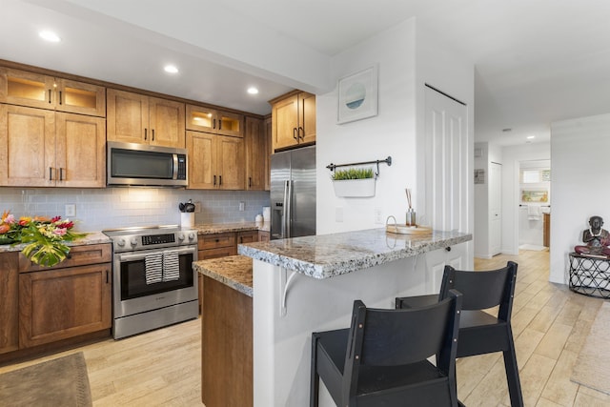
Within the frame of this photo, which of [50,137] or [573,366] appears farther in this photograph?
[50,137]

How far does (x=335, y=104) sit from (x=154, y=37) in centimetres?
143

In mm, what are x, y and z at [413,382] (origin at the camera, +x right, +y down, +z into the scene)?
(348, 576, 986)

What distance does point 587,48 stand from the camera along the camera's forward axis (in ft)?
7.97

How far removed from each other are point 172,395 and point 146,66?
2601 millimetres

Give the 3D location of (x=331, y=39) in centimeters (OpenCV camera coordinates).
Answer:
(20, -124, 233)

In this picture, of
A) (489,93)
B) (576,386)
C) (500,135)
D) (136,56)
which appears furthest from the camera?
(500,135)

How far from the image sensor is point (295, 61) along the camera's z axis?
2.35 metres

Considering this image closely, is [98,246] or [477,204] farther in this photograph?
[477,204]

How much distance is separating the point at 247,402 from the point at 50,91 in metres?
3.13

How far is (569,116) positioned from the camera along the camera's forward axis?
4.35 metres

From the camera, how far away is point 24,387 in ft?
6.84

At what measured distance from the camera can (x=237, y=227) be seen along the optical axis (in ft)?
12.1

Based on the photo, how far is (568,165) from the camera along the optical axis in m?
4.47

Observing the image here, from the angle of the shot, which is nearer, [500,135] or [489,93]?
[489,93]

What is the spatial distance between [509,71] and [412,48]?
1.46 m

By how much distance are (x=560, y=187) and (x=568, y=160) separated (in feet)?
1.30

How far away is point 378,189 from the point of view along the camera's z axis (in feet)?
7.43

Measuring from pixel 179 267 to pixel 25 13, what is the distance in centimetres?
227

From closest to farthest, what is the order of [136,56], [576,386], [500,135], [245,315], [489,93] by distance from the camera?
[245,315], [576,386], [136,56], [489,93], [500,135]

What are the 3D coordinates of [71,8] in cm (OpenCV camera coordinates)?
(-112, -94, 147)

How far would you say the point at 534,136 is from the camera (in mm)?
5773

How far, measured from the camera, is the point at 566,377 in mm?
2189
